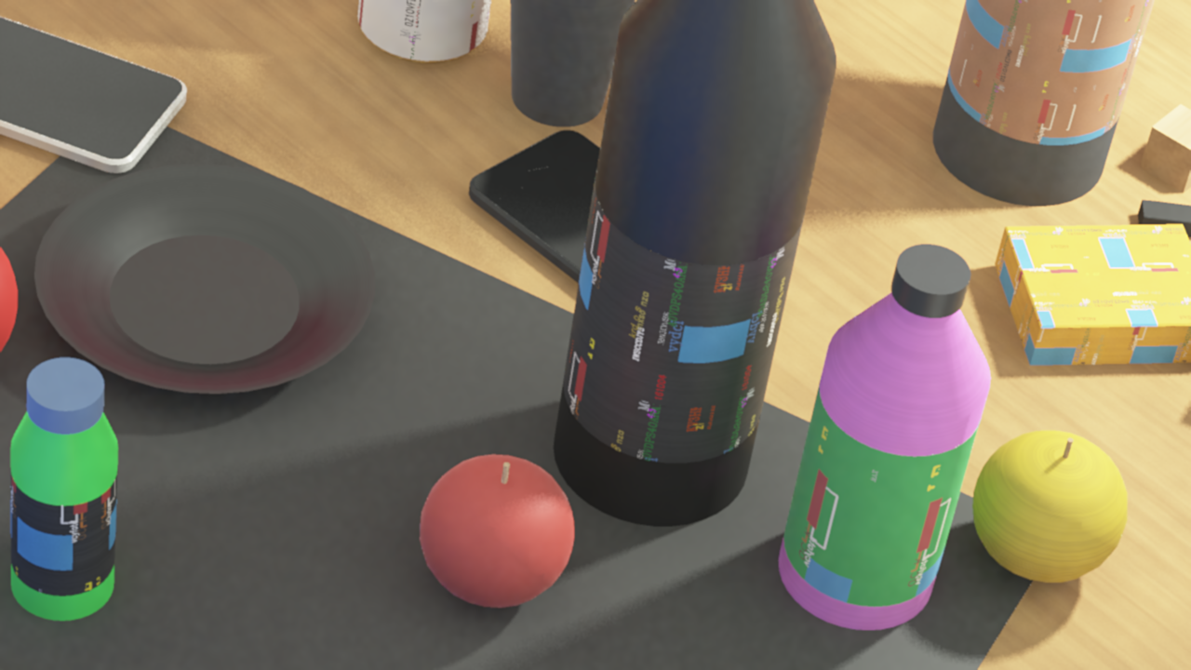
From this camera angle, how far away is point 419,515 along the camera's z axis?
4.662ft

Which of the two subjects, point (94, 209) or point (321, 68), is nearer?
point (94, 209)

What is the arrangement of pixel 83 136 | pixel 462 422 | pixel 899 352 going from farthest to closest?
pixel 83 136 > pixel 462 422 > pixel 899 352

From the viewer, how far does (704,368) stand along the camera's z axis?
136.9cm

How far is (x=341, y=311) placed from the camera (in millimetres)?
1488

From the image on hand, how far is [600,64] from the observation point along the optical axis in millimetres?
1600

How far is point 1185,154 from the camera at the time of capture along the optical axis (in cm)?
163.5

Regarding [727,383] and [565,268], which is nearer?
[727,383]

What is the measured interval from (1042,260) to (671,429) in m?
0.26

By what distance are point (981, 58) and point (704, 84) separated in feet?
1.14

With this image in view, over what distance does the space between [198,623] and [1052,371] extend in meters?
0.43

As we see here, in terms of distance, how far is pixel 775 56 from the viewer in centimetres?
127.3

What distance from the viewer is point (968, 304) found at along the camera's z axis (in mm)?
1566

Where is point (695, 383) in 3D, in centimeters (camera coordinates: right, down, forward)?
(4.2, 2.0, 137.5)

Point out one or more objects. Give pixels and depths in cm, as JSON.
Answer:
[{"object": "plate", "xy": [205, 278], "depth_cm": 150.8}]

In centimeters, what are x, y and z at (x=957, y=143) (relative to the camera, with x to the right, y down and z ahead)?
(17.9, -9.5, 162.4)

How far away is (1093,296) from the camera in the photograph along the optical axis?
60.72 inches

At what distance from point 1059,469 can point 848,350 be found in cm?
13.0
